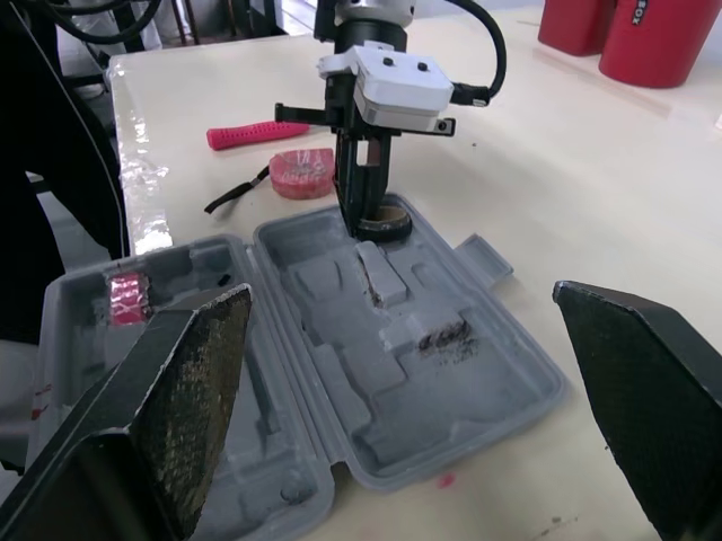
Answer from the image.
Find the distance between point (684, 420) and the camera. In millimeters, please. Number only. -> 62
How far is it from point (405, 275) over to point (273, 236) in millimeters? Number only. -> 99
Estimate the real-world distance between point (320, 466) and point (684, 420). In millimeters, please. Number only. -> 159
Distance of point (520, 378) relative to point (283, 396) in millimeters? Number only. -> 127
